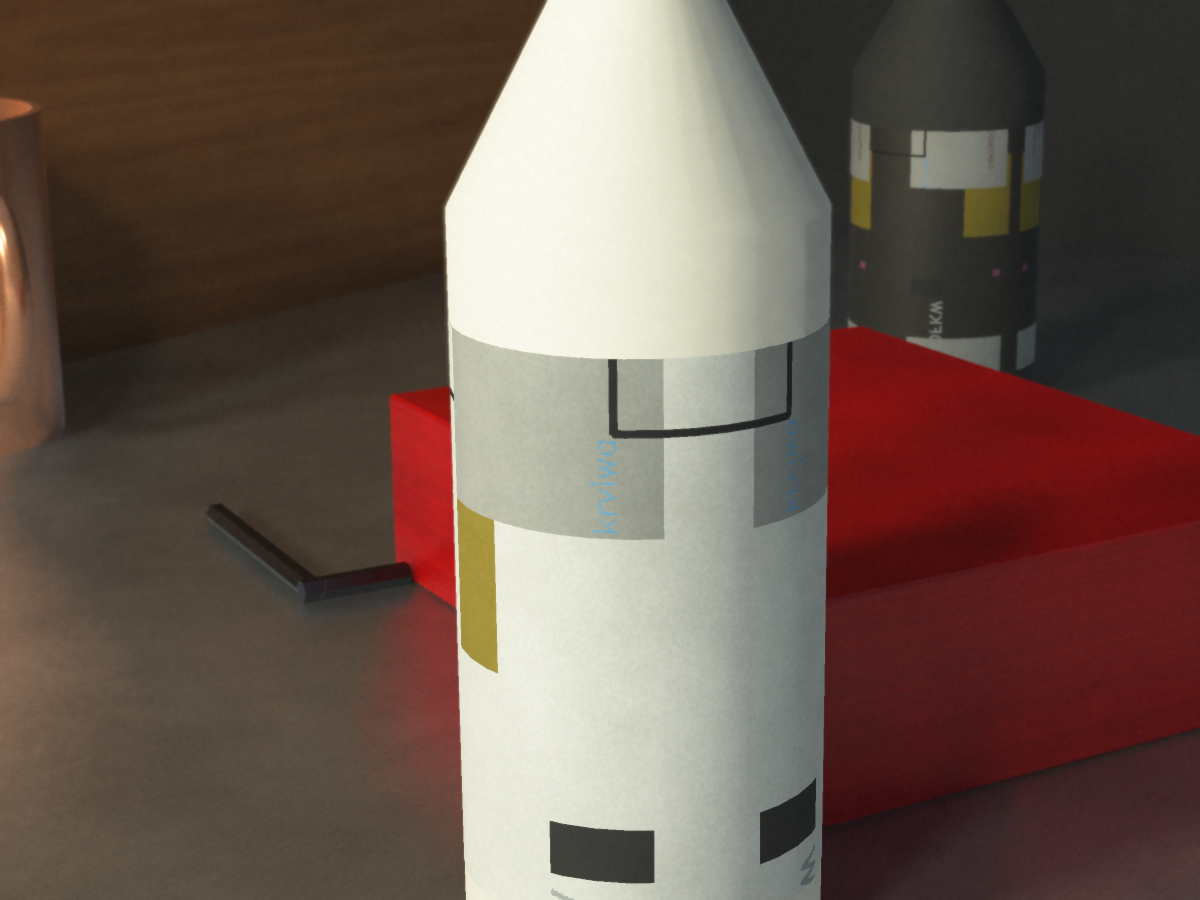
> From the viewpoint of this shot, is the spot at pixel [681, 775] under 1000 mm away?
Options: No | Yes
Yes
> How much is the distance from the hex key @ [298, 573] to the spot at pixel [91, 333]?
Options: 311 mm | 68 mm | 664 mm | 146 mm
311 mm
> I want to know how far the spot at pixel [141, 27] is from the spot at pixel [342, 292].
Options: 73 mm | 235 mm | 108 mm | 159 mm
159 mm
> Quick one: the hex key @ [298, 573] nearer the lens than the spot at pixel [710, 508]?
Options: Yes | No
No
